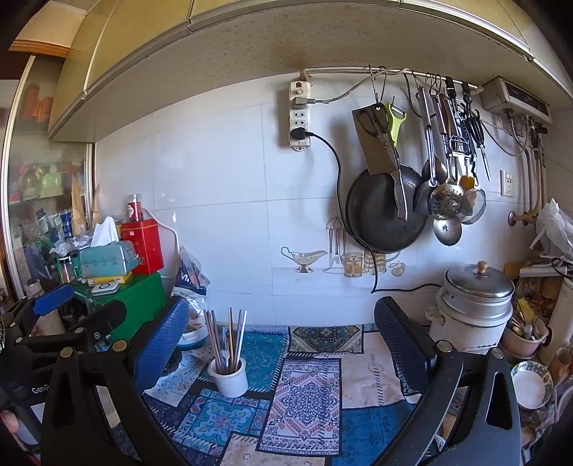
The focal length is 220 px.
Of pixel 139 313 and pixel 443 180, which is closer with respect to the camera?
pixel 443 180

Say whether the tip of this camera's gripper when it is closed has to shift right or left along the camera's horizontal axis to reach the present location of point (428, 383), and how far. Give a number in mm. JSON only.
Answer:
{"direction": "right", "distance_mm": 52}

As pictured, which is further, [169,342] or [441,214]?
[441,214]

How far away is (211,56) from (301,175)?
40.5 cm

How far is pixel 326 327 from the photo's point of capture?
0.660 meters

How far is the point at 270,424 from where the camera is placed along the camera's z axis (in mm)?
366

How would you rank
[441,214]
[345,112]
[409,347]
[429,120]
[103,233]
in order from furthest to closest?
[103,233]
[345,112]
[441,214]
[429,120]
[409,347]

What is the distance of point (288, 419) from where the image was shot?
0.380m

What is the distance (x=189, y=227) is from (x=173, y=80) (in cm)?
47.6

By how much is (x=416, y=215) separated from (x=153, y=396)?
0.846m

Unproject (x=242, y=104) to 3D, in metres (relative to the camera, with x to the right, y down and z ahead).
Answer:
(-0.114, -0.400, 0.573)

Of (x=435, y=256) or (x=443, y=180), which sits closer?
(x=443, y=180)

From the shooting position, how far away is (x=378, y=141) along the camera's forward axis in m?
0.451

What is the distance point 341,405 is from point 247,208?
1.955 ft

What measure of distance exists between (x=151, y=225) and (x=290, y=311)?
56.5 cm

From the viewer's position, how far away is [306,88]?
1.608 feet

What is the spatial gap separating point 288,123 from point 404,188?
13.88 inches

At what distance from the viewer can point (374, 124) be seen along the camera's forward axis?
439 millimetres

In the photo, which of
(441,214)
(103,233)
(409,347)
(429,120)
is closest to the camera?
(409,347)

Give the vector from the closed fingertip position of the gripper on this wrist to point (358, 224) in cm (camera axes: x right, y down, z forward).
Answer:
(19.0, -6.7, 38.7)

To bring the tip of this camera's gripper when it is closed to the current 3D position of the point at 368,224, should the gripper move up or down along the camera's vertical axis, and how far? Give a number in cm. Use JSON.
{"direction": "up", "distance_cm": 6.6}

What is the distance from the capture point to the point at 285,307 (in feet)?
2.237

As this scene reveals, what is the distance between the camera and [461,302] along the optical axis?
37.5 cm

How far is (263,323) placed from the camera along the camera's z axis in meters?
0.711

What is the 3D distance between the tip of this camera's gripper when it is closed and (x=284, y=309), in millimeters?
588

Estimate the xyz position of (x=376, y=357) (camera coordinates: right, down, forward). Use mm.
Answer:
(293, 365, 554)

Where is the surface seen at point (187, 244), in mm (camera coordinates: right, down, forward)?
(-317, 26, 711)
